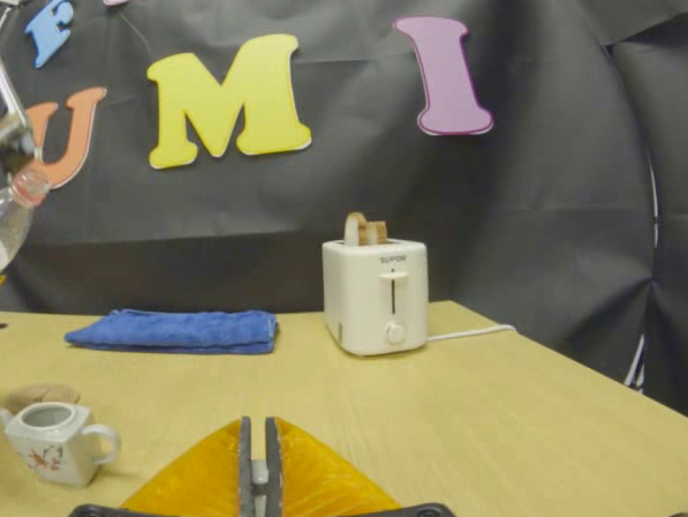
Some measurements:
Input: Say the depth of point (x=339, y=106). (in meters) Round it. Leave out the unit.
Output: 0.67
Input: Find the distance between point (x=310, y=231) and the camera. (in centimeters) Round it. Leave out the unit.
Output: 70
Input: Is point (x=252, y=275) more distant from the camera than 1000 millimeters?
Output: No
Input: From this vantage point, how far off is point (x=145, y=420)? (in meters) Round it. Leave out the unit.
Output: 0.30
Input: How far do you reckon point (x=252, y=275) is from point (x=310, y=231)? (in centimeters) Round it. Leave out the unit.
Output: 15
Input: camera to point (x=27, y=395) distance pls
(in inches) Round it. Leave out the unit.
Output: 11
